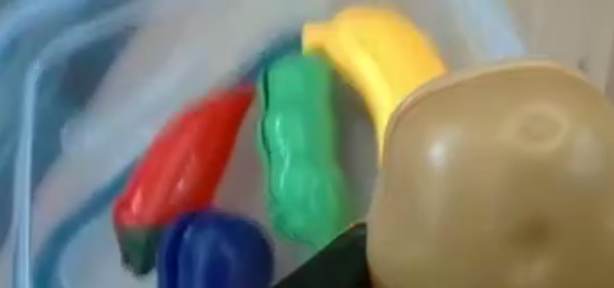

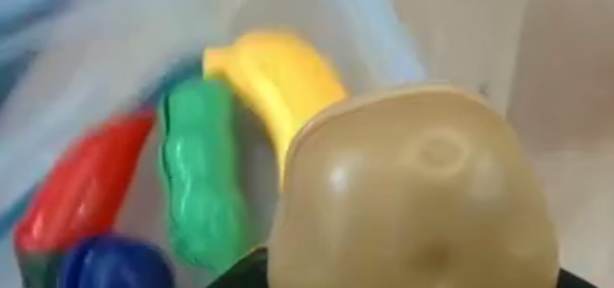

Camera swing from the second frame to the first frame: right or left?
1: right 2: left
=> 2: left
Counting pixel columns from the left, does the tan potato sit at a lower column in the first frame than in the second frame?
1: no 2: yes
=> 1: no
